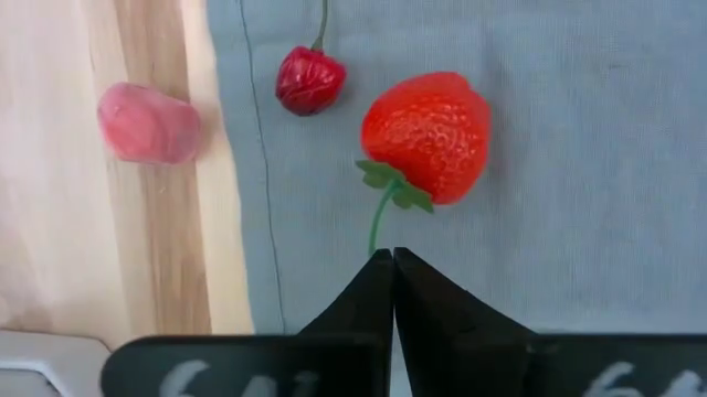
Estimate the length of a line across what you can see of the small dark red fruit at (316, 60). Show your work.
Physical span ≈ 1.8 cm
Endpoints: (296, 47), (345, 80)
Span in pixels = sqrt((345 - 296)^2 + (80 - 47)^2) = 59 px
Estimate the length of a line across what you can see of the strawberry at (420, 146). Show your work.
Physical span ≈ 4.0 cm
Endpoints: (364, 181), (487, 106)
Span in pixels = sqrt((487 - 364)^2 + (181 - 106)^2) = 144 px
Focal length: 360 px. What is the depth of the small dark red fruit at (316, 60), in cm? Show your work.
Depth = focal length * physical span / span in pixels = 360 * 1.8 / 59 = 11.0 cm
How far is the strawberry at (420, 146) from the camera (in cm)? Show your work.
Depth = focal length * physical span / span in pixels = 360 * 4.0 / 144 = 10.0 cm
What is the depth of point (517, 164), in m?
0.120
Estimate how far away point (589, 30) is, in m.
0.109
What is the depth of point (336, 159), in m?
0.131
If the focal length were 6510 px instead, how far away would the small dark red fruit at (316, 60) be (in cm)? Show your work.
Depth = focal length * physical span / span in pixels = 6510 * 1.8 / 59 = 198.6 cm
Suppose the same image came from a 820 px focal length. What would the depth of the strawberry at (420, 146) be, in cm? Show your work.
Depth = focal length * physical span / span in pixels = 820 * 4.0 / 144 = 22.8 cm
